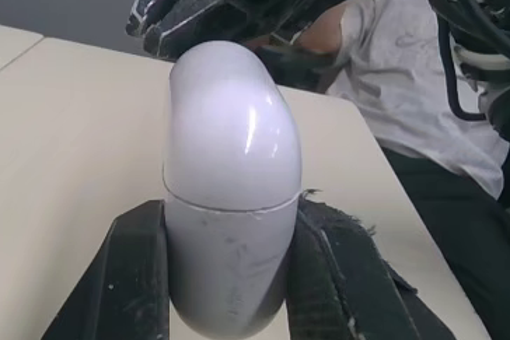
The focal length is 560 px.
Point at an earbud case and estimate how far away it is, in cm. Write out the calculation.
Position in the image: (230, 200)
Edge pixels: (166, 187), (299, 196)
Size in pixels = sqrt((299 - 166)^2 + (196 - 187)^2) = 133 px
Actual size: about 1.9 cm
Depth = focal length * actual size / size in pixels = 560 * 1.9 / 133 = 8.0 cm
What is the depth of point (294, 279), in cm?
8.0
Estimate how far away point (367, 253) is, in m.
0.073
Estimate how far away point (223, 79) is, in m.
0.083
